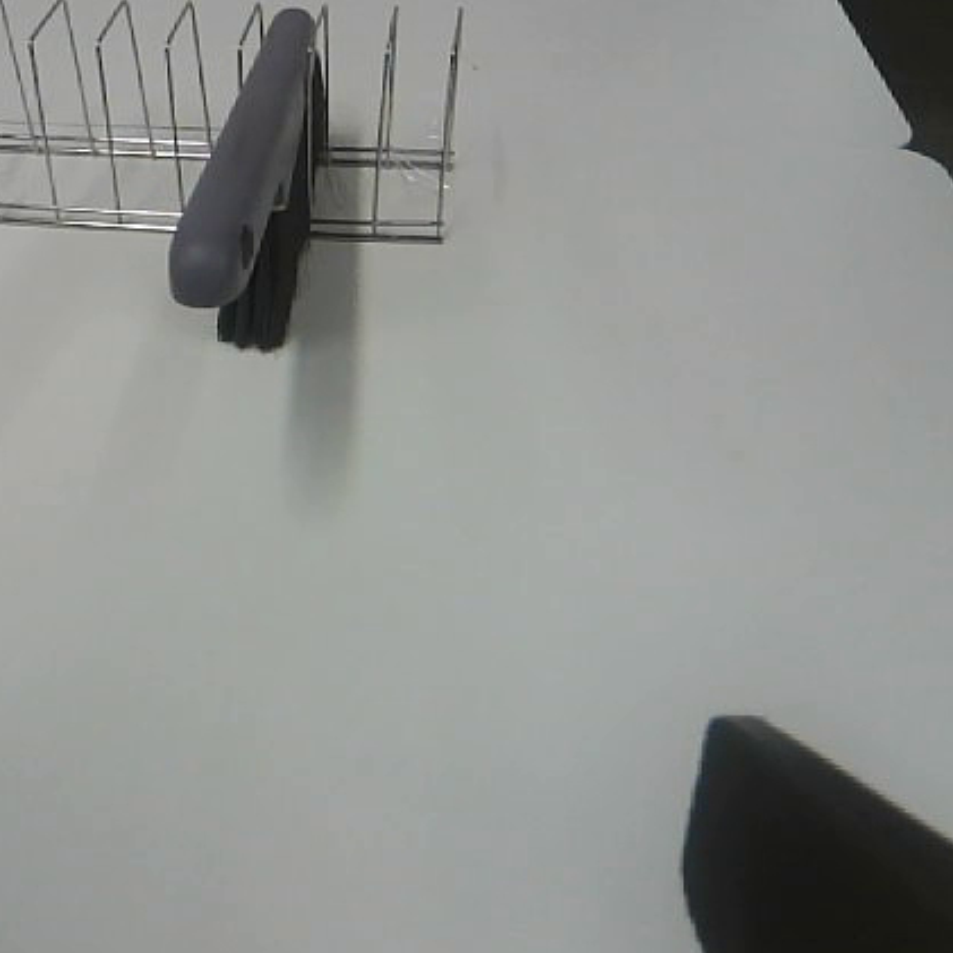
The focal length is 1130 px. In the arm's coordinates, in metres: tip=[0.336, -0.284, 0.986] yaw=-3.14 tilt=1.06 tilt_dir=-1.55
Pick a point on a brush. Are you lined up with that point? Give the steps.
Brush: at (254, 166)
Going straight down, the gripper lands: below the image
Offset right in the image ≈ -0.020 m
Offset up in the image ≈ 0.349 m
Image right, in the arm's axes = (cos(yaw), sin(yaw)) = (cos(-3.14), sin(-3.14)) = (-1.000, -0.002)
Image up, in the arm's axes = (-sin(yaw), cos(yaw)) = (0.002, -1.000)
Move = offset right * image right + offset up * image up = -0.020 * (-1.000, -0.002) + 0.349 * (0.002, -1.000) = (0.021, -0.349) m
Target = tip + move = (0.336, -0.284) + (0.021, -0.349) = (0.357, -0.633) m
Distance to move = sqrt(0.021^2 + (-0.349)^2) = 0.350 m
Lined up (within 0.02 m)? 0.350 >= 0.02, so no
